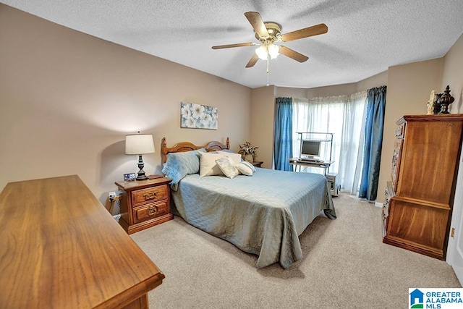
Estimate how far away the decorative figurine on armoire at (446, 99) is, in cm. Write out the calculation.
Opposite edges: (448, 85), (441, 113)
Physical size ≈ 31.3 cm
Size in pixels = √((448 - 441)² + (113 - 85)²) = 29 px
Focal length ≈ 190 px
Distance from the camera = focal length × physical size / size in pixels = 190 × 31.3 / 29 = 205.1 cm
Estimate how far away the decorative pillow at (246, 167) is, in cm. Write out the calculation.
Opposite edges: (237, 168), (254, 168)
Physical size ≈ 28.3 cm
Size in pixels = 254 - 237 = 17 px
Distance from the camera = focal length × physical size / size in pixels = 190 × 28.3 / 17 = 316.3 cm
